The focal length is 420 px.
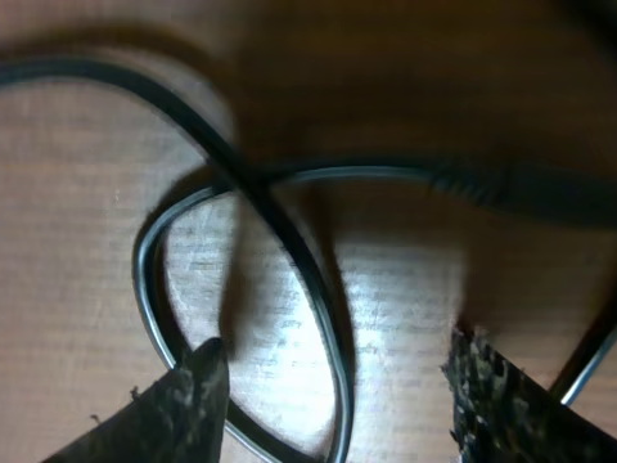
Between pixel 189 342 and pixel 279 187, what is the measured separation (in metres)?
0.047

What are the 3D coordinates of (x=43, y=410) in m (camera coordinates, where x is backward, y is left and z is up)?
(-0.118, 0.073, -0.049)

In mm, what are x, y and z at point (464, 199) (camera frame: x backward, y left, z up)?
(-78, -30, 6)

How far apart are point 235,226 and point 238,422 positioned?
0.190 ft

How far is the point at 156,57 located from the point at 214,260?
0.133 ft

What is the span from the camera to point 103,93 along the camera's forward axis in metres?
0.077

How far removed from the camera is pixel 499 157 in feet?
0.241

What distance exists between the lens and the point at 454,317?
90mm

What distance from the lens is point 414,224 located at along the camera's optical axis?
0.267 feet

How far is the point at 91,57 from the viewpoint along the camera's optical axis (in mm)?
74

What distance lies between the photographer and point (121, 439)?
0.063 metres

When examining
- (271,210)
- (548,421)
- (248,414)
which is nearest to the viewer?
(548,421)

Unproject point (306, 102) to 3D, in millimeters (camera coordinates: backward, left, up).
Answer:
(-73, 0, 23)

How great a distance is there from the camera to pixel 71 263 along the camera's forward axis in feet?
0.310

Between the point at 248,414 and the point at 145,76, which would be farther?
the point at 248,414

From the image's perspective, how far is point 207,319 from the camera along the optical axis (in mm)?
98

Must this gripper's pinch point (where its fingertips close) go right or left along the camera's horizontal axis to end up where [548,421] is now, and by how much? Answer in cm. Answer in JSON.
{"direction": "right", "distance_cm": 3.2}

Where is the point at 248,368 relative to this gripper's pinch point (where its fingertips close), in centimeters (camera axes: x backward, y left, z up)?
(-0.8, 2.0, 0.1)

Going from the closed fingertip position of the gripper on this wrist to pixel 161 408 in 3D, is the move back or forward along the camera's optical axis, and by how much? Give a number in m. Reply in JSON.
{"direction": "back", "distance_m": 0.023}

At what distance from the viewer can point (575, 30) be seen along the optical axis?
0.063 meters

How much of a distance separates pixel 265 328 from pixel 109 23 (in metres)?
0.067

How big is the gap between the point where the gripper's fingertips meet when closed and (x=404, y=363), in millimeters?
18

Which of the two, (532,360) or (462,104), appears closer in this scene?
(462,104)

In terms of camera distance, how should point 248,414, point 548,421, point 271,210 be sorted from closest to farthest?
point 548,421 → point 271,210 → point 248,414

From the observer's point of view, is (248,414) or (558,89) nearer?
(558,89)

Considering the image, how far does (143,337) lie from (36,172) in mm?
43

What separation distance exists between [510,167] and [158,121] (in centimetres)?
6.5
